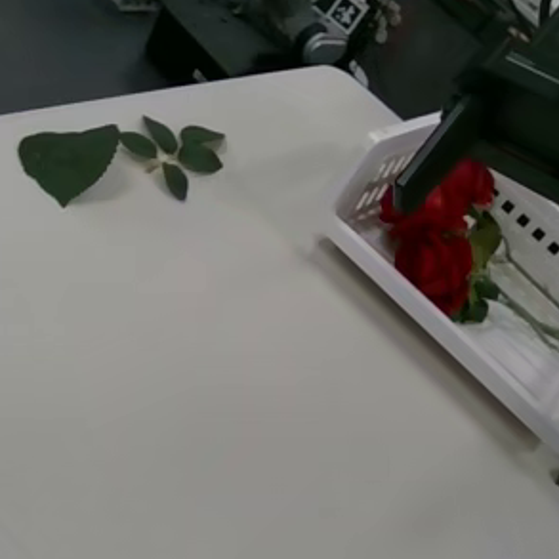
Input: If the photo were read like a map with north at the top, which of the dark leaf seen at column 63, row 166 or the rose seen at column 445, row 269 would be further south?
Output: the rose
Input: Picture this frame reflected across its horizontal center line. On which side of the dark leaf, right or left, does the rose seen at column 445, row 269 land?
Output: right
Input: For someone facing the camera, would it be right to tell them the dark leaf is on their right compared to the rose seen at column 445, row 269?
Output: yes
